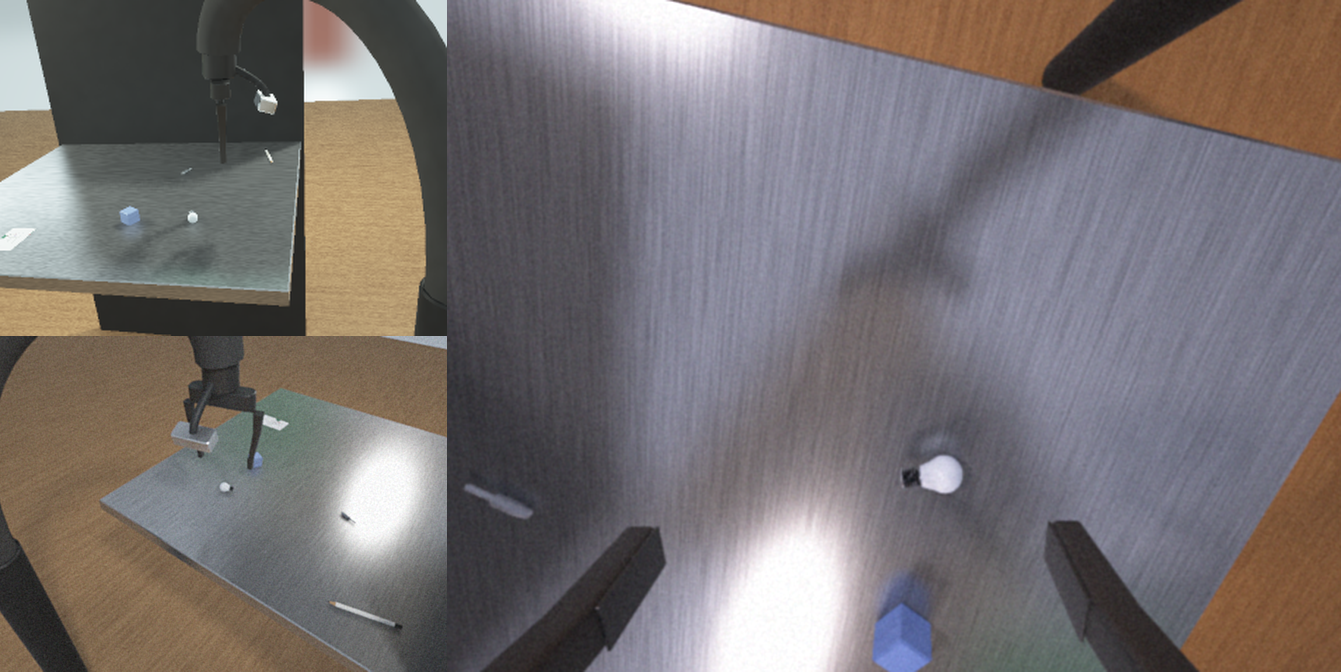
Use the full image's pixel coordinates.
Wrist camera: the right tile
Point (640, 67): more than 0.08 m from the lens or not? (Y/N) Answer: Y
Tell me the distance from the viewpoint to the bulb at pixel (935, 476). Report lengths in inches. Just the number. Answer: 9.3
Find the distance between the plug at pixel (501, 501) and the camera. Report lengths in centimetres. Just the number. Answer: 26.9
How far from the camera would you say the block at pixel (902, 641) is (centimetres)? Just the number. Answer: 26.7
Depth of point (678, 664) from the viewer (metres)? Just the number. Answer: 0.321
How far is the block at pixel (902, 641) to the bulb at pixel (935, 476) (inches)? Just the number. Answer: 4.7
